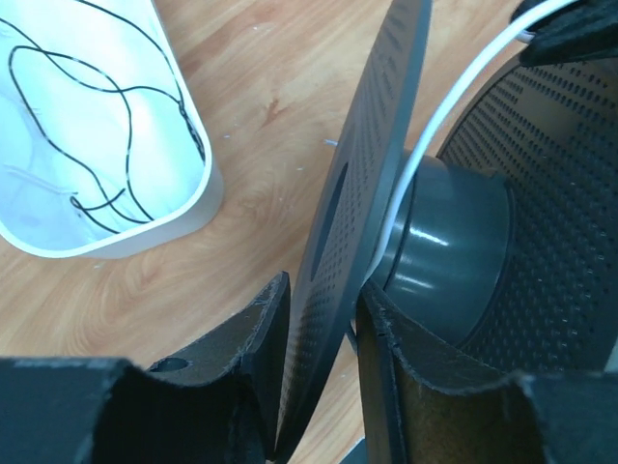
Estimate how far from the lens point (591, 144) is. 12.1 centimeters
Find the distance between point (143, 207) and the camera. 27.4 centimeters
Work out how far point (71, 47) is from the camera's viewpoint. 28.2 centimeters
Estimate, in the real 3D scene, the distance from point (231, 160) to point (382, 419). 22.9 centimeters
Where along the depth axis is point (382, 419), counting from the camera? 8.3 centimeters
